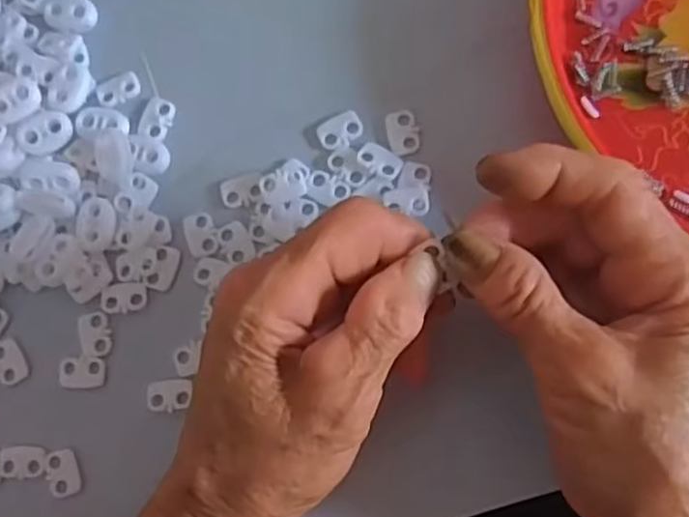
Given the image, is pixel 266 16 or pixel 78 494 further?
pixel 266 16

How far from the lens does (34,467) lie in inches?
11.11

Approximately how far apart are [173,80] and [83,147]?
47 millimetres

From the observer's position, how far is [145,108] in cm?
31.4

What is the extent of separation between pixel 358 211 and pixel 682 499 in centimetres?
12.7

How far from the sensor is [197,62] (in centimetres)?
31.8

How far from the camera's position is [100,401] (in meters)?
0.287

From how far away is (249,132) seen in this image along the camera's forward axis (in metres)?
0.308

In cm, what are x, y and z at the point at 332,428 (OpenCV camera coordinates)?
(-0.3, 4.9, 20.0)

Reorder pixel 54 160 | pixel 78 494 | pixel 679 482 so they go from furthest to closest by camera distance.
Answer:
pixel 54 160 → pixel 78 494 → pixel 679 482

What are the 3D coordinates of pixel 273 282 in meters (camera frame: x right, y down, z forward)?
(-0.020, 0.008, 0.210)

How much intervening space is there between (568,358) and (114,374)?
0.182m

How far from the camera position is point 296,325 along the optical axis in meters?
0.212

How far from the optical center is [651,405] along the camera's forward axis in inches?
7.58

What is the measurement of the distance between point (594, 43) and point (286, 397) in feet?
0.633

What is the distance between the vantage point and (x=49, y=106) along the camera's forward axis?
12.24 inches

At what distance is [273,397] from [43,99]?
0.181 meters

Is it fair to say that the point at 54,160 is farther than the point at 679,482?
Yes

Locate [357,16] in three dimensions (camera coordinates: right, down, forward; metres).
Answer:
(0.006, -0.100, 0.317)

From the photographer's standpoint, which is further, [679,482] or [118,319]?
[118,319]

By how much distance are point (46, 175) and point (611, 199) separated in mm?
219

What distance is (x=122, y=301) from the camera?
0.293 m

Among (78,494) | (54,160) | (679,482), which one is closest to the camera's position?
(679,482)
